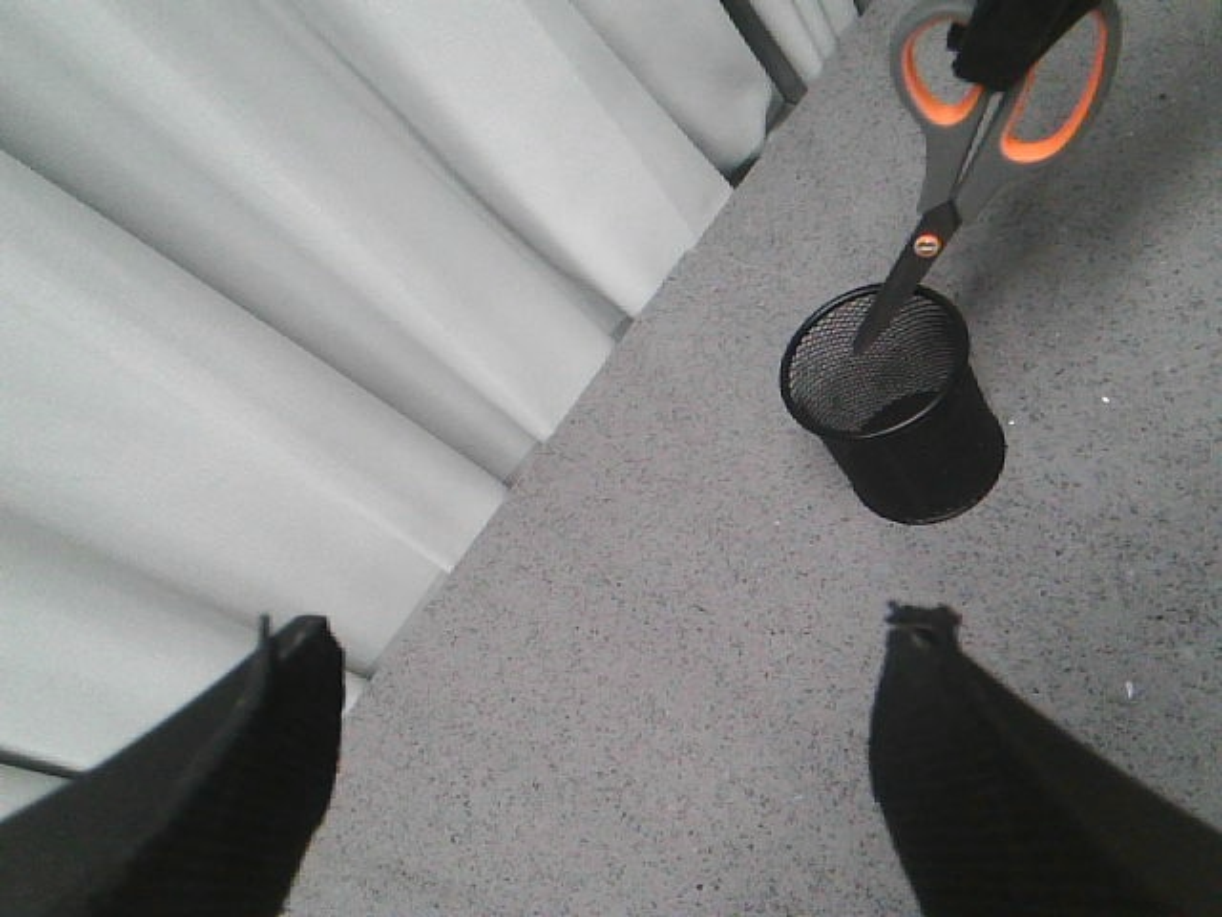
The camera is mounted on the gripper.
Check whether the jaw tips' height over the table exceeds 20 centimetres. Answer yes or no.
Yes.

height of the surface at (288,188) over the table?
Its height is 25.6 centimetres.

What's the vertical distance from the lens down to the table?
The camera is at 45.1 centimetres.

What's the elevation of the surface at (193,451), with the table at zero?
Its height is 19.5 centimetres.

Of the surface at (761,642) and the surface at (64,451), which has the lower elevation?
The surface at (761,642) is lower.

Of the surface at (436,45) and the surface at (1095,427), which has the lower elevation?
The surface at (1095,427) is lower.

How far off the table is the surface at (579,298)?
It's 3.7 centimetres up.

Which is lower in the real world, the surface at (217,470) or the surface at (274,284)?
The surface at (217,470) is lower.

